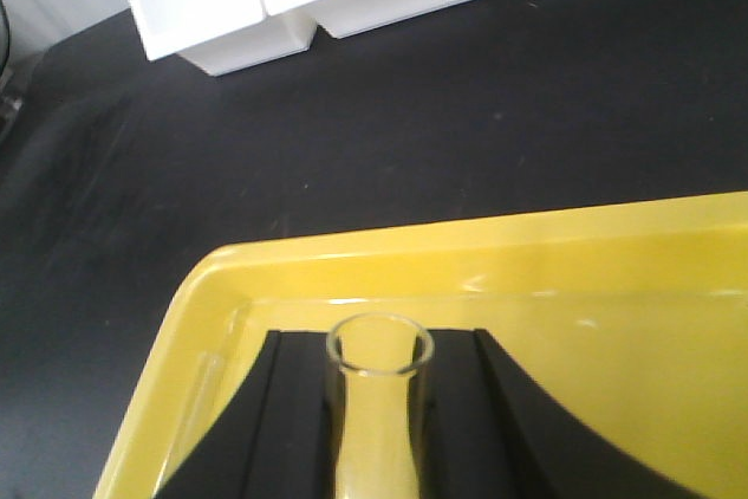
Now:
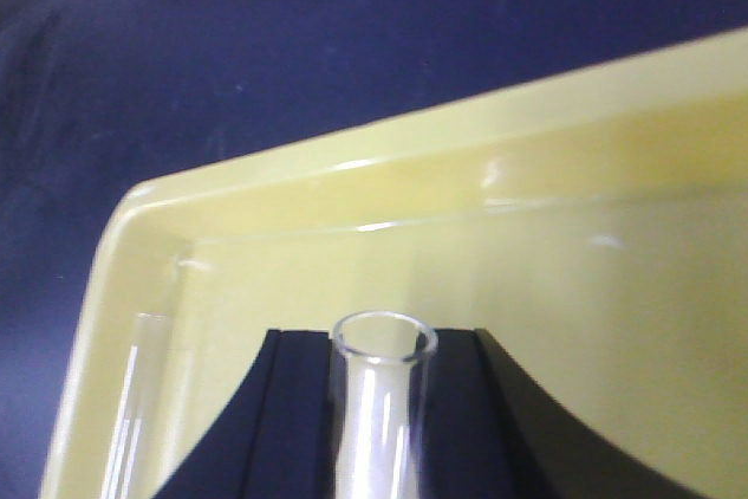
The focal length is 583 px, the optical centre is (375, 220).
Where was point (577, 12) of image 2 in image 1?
[576, 171]
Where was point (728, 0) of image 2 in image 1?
[675, 179]
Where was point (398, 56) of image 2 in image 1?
[443, 181]
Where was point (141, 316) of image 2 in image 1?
[202, 354]
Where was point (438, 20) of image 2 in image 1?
[476, 161]
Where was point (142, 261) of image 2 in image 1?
[211, 310]
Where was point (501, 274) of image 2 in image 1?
[511, 342]
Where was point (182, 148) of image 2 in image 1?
[245, 226]
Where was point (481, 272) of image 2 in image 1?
hidden
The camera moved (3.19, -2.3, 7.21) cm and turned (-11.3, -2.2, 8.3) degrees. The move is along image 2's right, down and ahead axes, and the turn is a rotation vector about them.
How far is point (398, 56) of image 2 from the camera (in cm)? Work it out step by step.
Match in image 1: (443, 181)
Lens distortion: small
Without the rotation = (443, 181) rotated by (11.3, 2.2, -8.3) degrees = (453, 51)
Parallax in x = 453 − 398 = 55 px
Pixels from centre = 453 − 375 = 78 px
Depth = (focal length × move right − pixels from centre × move ahead) / parallax = (583 × 3.19 − 78 × 7.21) / 55 = (1859.77 − 562.38) / 55 = 1297.39 / 55 = 23.6 cm
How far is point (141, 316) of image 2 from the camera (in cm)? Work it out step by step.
Match in image 1: (202, 354)
Lens distortion: small
Without the rotation = (202, 354) rotated by (11.3, 2.2, -8.3) degrees = (243, 257)
Parallax in x = 243 − 141 = 102 px
Pixels from centre = 243 − 375 = -132 px
Depth = (focal length × move right − pixels from centre × move ahead) / parallax = (583 × 3.19 − (-132) × 7.21) / 102 = (1859.77 − (-951.72)) / 102 = 2811.49 / 102 = 27.6 cm
